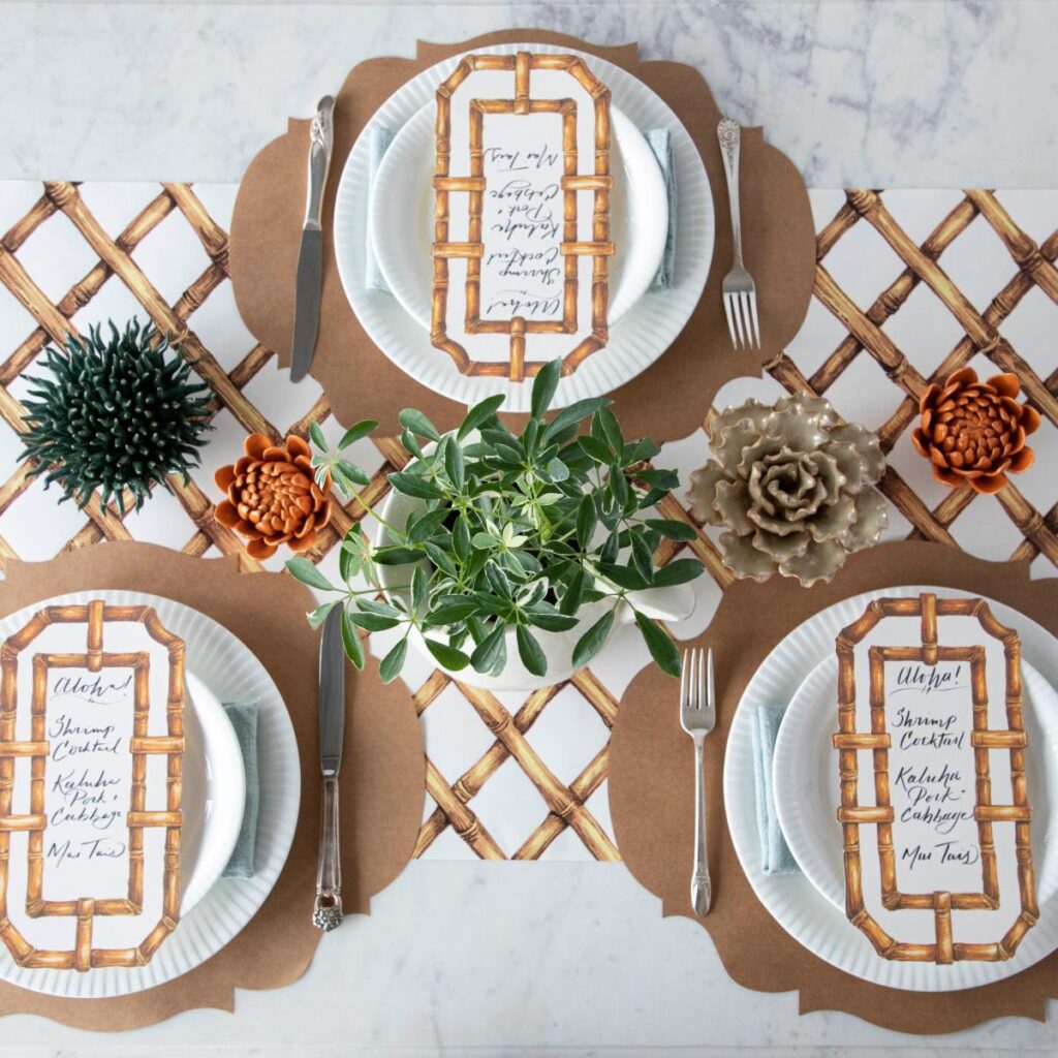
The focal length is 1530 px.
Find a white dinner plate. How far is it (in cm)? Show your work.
Position in the image: (625, 333)
Endpoints: (340, 266), (711, 240)
Span in pixels = √((711 - 340)² + (266 - 240)²) = 372 px
Actual span ≈ 27.1 cm
Depth = focal length · actual span / span in pixels = 1530 · 27.1 / 372 = 111.5 cm
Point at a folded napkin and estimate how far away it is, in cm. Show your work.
Position in the image: (654, 144)
Endpoints: (368, 206), (675, 206)
Span in pixels = 675 - 368 = 307 px
Actual span ≈ 22.2 cm
Depth = focal length · actual span / span in pixels = 1530 · 22.2 / 307 = 110.6 cm
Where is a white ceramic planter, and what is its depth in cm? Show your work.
Position in the image: (548, 641)
Endpoints: (383, 586), (685, 618)
Span in pixels = √((685 - 383)² + (618 - 586)²) = 304 px
Actual span ≈ 20.1 cm
Depth = focal length · actual span / span in pixels = 1530 · 20.1 / 304 = 101.2 cm
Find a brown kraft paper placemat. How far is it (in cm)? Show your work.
Position in the image: (636, 398)
Endpoints: (230, 250), (814, 258)
Span in pixels = √((814 - 230)² + (258 - 250)²) = 584 px
Actual span ≈ 43.3 cm
Depth = focal length · actual span / span in pixels = 1530 · 43.3 / 584 = 113.4 cm
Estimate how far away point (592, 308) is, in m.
1.086
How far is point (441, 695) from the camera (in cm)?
112.4
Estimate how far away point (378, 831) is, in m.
1.112
